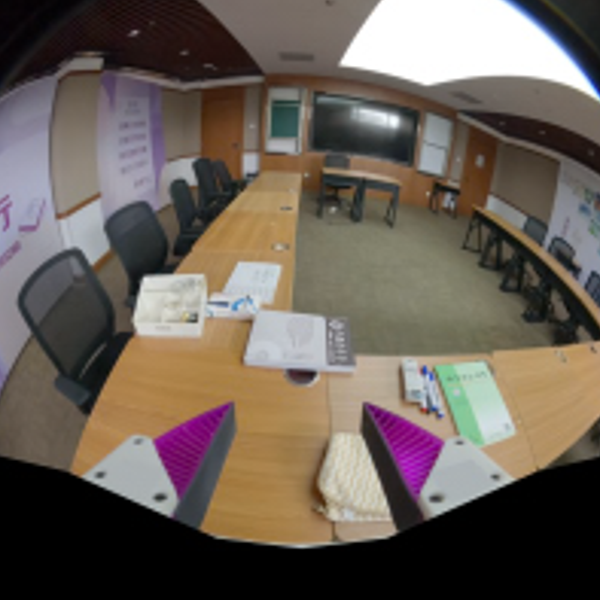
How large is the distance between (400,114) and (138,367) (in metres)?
5.91

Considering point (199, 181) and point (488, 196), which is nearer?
point (199, 181)

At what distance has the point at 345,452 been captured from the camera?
1.520ft

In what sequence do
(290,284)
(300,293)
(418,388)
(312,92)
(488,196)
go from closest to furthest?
(418,388), (290,284), (300,293), (312,92), (488,196)

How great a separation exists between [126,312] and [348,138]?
16.179ft

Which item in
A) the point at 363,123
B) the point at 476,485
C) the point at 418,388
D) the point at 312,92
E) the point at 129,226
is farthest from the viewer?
the point at 363,123

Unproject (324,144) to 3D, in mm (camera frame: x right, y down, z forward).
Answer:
(482, -3125, 4692)

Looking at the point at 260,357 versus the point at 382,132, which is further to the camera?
the point at 382,132

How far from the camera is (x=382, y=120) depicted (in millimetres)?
4299

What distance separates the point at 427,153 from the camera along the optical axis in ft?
15.29

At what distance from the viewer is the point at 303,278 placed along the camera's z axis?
2449 millimetres

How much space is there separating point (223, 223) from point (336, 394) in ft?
3.99

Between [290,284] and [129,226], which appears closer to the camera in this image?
[290,284]

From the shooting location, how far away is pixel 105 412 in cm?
47.5

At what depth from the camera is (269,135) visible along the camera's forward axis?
181.44 inches

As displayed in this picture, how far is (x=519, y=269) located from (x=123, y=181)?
5.44 metres

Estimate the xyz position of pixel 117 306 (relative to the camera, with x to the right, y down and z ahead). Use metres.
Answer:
(-1.615, 0.043, 1.950)

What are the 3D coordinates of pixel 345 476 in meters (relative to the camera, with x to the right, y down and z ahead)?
(0.086, 0.331, 0.416)

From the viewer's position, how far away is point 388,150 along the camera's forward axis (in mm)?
4683

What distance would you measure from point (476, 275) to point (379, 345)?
85.13 inches

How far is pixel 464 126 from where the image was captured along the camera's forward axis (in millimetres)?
4148

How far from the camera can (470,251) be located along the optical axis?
360.8cm

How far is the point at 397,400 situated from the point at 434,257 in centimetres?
310.3
